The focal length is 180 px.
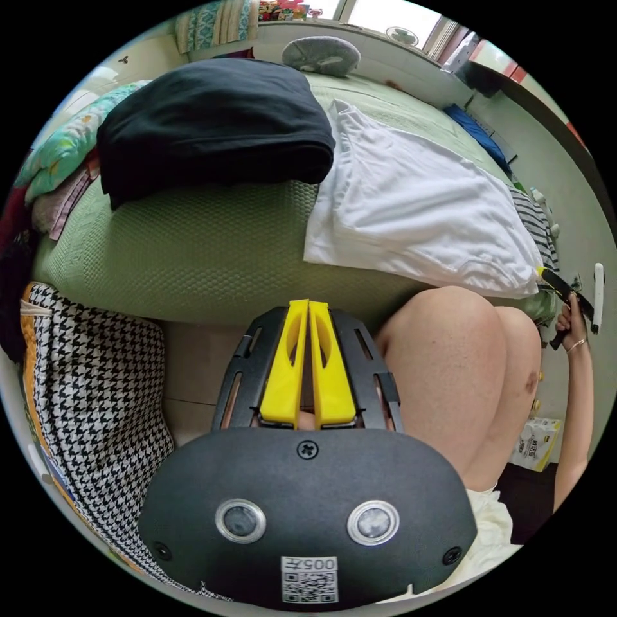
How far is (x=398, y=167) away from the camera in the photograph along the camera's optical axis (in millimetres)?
193

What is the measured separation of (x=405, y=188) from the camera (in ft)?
0.607

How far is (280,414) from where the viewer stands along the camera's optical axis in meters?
0.062

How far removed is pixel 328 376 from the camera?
0.254ft

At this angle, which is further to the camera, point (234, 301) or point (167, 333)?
point (167, 333)

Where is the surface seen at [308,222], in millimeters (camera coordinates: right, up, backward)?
(-2, 94, -170)

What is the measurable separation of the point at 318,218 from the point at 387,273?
3.86 inches

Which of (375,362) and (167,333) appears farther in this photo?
(167,333)

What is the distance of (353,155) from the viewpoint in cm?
17.7

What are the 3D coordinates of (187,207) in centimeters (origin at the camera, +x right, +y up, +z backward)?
(-14.0, 12.1, -15.4)

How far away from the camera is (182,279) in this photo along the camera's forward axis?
6.62 inches

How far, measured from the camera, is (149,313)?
19.1cm

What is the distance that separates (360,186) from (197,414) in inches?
28.85

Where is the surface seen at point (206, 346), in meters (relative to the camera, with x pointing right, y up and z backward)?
(-0.344, -0.108, -0.530)

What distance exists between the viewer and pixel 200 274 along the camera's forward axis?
0.170 metres

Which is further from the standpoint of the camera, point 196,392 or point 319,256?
point 196,392

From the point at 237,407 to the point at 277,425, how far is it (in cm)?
1.7

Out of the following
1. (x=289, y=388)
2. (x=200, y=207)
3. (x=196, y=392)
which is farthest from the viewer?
(x=196, y=392)

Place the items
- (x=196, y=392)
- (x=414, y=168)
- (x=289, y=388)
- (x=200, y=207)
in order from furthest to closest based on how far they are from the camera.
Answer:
(x=196, y=392), (x=414, y=168), (x=200, y=207), (x=289, y=388)

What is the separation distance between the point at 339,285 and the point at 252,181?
141mm

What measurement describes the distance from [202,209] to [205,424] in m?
0.642

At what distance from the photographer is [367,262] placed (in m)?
0.181

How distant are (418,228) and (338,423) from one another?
216 millimetres
